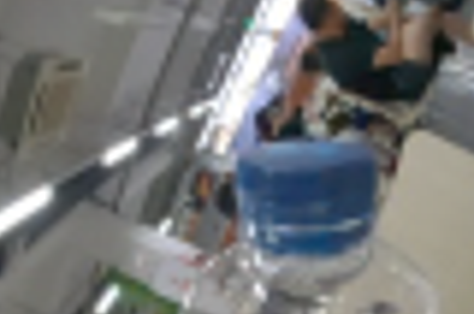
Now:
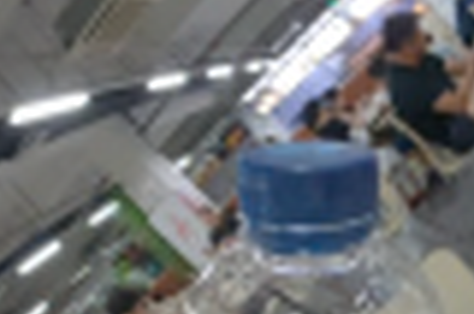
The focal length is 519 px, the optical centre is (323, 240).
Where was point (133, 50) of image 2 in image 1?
[77, 132]
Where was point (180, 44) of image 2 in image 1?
[120, 112]
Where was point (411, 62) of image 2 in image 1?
[337, 32]
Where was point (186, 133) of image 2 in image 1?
[157, 197]
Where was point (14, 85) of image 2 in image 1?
out of view
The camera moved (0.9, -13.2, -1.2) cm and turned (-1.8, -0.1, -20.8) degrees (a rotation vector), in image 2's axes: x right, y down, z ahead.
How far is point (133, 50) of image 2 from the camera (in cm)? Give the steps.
In image 1: (77, 132)
Lens distortion: too large to triangulate
Depth ≈ 539.5 cm
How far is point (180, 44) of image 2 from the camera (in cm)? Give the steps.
In image 1: (120, 112)
Lens distortion: too large to triangulate
Depth ≈ 624.1 cm
